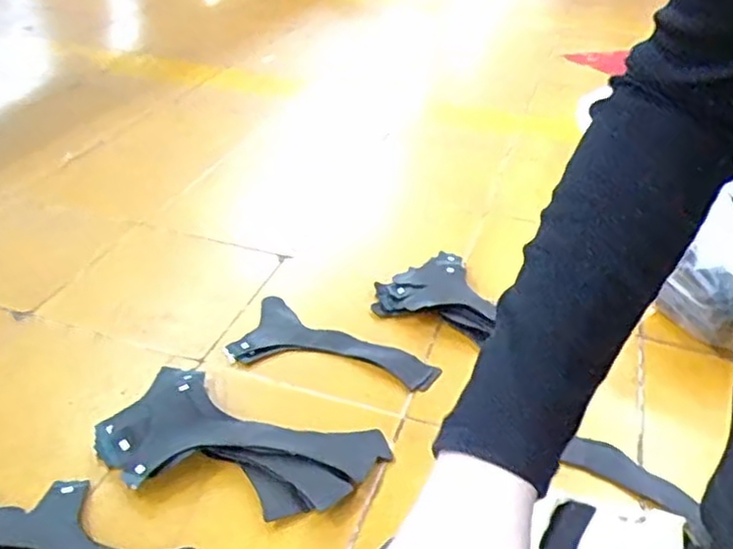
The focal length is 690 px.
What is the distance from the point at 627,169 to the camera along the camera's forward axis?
1.056 ft

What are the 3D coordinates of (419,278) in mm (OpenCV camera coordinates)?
(57, 4, 749)

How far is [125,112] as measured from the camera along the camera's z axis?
1.145 metres

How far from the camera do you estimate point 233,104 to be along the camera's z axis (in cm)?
132.0

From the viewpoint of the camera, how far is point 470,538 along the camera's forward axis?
0.272 metres

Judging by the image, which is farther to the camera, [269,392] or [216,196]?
[216,196]

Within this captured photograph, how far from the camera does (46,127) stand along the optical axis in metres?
1.010

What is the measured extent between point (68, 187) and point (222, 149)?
1.062ft

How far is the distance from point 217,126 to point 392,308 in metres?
0.702

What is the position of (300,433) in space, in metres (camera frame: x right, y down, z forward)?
(-0.053, 0.129, 0.563)

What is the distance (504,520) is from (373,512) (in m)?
0.275

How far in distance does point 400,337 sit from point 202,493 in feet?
0.828

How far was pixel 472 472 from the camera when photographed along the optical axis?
0.925 ft

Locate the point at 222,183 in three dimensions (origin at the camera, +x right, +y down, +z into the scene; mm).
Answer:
(-288, -181, 1390)

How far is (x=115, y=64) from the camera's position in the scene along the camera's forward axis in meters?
1.359

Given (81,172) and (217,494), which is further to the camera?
(81,172)

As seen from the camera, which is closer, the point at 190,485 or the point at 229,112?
the point at 190,485

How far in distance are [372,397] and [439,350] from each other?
0.318 feet

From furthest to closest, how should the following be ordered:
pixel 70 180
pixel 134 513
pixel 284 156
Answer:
pixel 284 156 > pixel 70 180 > pixel 134 513

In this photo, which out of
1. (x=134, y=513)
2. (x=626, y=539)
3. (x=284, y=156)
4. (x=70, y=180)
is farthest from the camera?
(x=284, y=156)

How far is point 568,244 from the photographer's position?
33.1cm

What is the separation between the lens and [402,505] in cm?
53.3

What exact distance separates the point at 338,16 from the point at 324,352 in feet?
5.240
